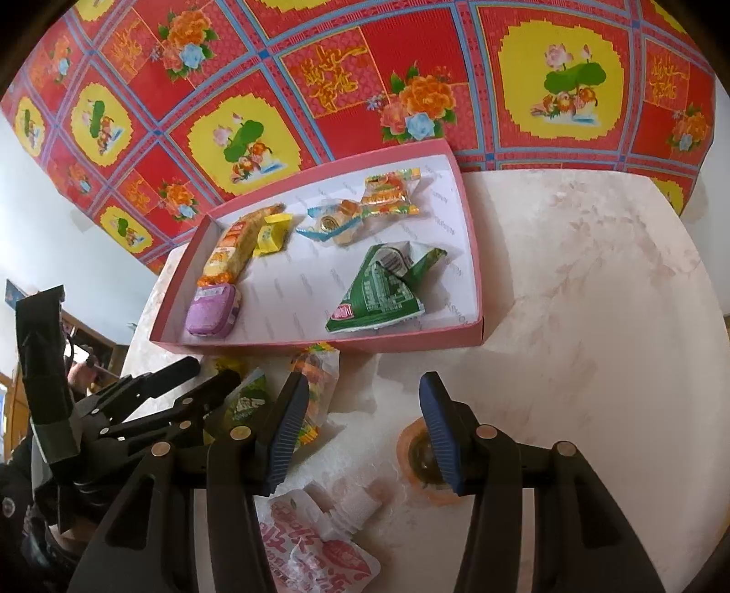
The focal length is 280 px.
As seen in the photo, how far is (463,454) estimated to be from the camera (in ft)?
0.220

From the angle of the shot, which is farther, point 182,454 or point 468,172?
point 468,172

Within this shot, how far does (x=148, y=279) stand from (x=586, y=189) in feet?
2.419

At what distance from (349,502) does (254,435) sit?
0.249ft

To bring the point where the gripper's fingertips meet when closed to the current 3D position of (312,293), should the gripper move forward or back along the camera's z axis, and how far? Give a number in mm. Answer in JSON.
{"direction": "forward", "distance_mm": 74}

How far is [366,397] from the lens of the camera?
0.500 feet

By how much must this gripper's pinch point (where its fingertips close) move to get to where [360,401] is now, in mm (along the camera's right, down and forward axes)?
(-4, 18, 23)

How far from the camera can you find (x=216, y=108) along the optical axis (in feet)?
0.586

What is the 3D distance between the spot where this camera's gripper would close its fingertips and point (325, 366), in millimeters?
26

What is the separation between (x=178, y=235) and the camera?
338mm

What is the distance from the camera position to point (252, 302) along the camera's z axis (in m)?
0.221

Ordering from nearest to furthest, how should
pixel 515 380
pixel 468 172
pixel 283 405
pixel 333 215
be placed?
pixel 283 405, pixel 515 380, pixel 333 215, pixel 468 172

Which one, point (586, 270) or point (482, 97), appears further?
point (482, 97)

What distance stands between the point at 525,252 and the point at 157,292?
0.423 m

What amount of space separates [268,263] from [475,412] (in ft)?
0.666

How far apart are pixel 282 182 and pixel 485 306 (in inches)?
8.80

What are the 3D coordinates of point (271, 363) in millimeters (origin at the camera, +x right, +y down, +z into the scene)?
(-66, 40, 185)

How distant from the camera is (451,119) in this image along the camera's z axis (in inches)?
7.18

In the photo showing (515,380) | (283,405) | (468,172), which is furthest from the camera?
(468,172)

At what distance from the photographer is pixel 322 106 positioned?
0.606 feet

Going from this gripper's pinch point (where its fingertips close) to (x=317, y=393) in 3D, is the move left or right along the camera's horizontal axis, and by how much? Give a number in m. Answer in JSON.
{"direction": "left", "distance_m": 0.026}

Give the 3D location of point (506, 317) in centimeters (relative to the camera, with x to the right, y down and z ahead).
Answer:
(8.1, 0.7, 14.7)

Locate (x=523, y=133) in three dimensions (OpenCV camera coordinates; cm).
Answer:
(13.3, -14.5, 17.6)

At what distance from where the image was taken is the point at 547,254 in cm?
15.4

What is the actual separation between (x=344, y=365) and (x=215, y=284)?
153 mm

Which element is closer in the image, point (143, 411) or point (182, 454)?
point (182, 454)

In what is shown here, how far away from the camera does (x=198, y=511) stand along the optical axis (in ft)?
0.462
